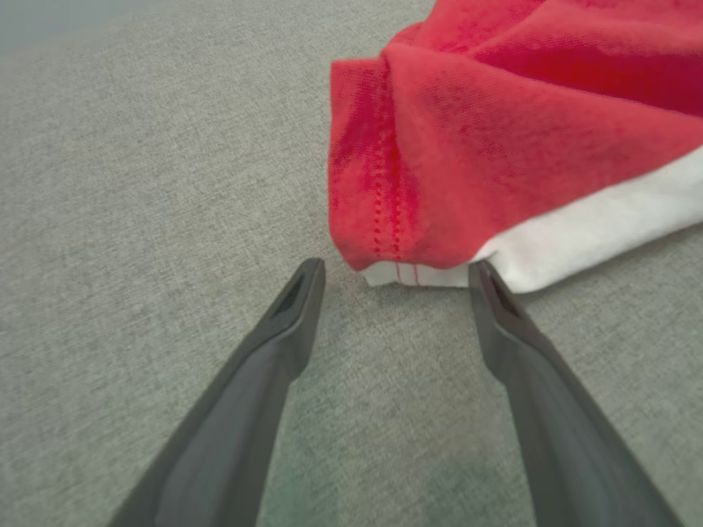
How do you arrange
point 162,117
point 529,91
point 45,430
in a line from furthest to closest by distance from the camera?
1. point 162,117
2. point 45,430
3. point 529,91

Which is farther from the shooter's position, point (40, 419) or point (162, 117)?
point (162, 117)

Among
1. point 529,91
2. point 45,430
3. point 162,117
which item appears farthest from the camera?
point 162,117

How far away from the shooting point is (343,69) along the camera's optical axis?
0.08 meters

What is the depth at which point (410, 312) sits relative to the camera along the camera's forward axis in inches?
4.31

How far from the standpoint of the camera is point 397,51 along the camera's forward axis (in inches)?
3.18

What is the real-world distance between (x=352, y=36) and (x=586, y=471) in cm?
21.4

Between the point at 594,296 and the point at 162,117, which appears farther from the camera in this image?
the point at 162,117

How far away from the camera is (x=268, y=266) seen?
12.1 centimetres

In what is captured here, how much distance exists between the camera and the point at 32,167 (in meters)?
0.16

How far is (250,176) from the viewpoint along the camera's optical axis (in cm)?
14.1

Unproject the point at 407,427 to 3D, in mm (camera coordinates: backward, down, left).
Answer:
(-96, 44, -15)

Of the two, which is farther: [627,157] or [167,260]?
[167,260]

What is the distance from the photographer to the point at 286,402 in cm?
10.1

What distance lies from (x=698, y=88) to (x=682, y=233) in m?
0.05

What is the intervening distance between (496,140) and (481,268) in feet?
0.11

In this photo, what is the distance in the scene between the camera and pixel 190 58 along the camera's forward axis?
0.20 metres

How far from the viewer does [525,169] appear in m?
0.09

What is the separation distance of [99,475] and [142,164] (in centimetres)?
11.3

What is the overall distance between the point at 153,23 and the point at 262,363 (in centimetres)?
26.7

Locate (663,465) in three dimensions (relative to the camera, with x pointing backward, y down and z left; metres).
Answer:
(-0.088, 0.056, -0.085)

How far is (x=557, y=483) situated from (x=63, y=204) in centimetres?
18.1

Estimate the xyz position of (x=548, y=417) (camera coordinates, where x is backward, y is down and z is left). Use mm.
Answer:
(-61, 28, -35)
